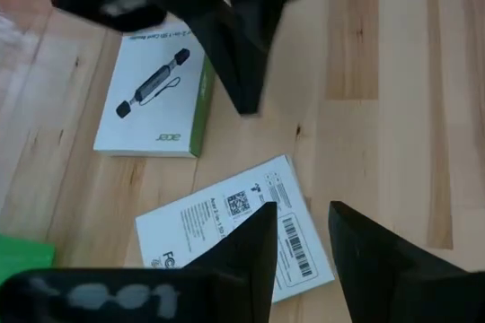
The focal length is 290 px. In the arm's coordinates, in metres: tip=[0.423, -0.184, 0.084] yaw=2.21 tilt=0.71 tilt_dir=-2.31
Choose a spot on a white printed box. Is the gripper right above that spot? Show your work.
White printed box: at (207, 221)
Where the gripper would land: (316, 237)
Gap right in the image ≈ -0.072 m
Gap up in the image ≈ 0.011 m
Image right, in the arm's axes = (cos(yaw), sin(yaw)) = (cos(2.21), sin(2.21)) = (-0.597, 0.803)
Image up, in the arm's axes = (-sin(yaw), cos(yaw)) = (-0.803, -0.597)
Move = gap right × image right + gap up × image up = -0.072 × (-0.597, 0.803) + 0.011 × (-0.803, -0.597) = (0.034, -0.064) m
Goal = tip + move = (0.423, -0.184) + (0.034, -0.064) = (0.457, -0.248) m
Distance to move = √(0.034² + (-0.064)²) = 0.072 m
Lined up (within 0.02 m)? 0.072 ≥ 0.02, so no
